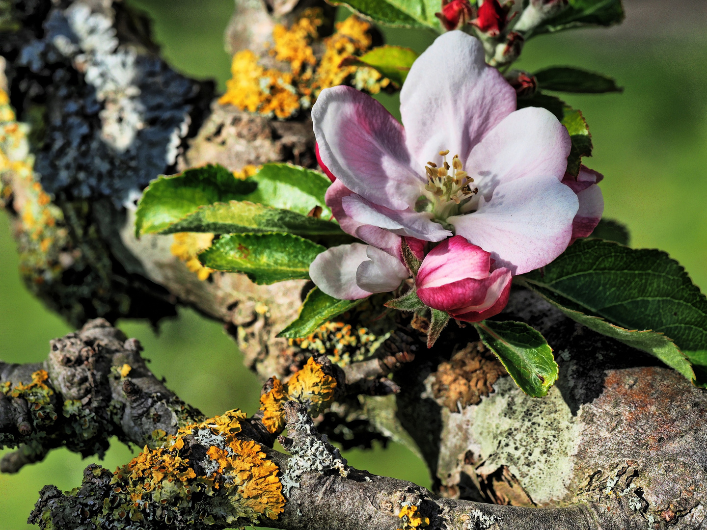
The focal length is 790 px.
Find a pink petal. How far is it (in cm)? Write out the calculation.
Position in the image: (452, 99)
Edge pixels: (421, 168), (476, 39)
Apparent size = √((476 - 421)² + (168 - 39)²) = 140 px
True size ≈ 2.2 cm
Distance = focal length · true size / apparent size = 790 · 2.2 / 140 = 12.4 cm
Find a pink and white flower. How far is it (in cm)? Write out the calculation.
Position in the image: (433, 188)
Edge pixels: (327, 192), (568, 147)
Apparent size = √((568 - 327)² + (192 - 147)²) = 245 px
True size ≈ 3.7 cm
Distance = focal length · true size / apparent size = 790 · 3.7 / 245 = 11.9 cm
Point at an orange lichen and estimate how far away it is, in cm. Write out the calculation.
Position in the image: (184, 481)
Edge pixels: (113, 480), (277, 468)
Apparent size = √((277 - 113)² + (480 - 468)²) = 164 px
True size ≈ 2.4 cm
Distance = focal length · true size / apparent size = 790 · 2.4 / 164 = 11.6 cm
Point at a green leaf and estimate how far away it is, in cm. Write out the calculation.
Position in the image: (252, 221)
Edge pixels: (162, 230), (338, 225)
Apparent size = √((338 - 162)² + (230 - 225)²) = 176 px
True size ≈ 2.9 cm
Distance = focal length · true size / apparent size = 790 · 2.9 / 176 = 13.0 cm
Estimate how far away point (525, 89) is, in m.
0.13
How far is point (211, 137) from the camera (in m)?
0.17
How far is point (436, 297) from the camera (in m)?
0.11
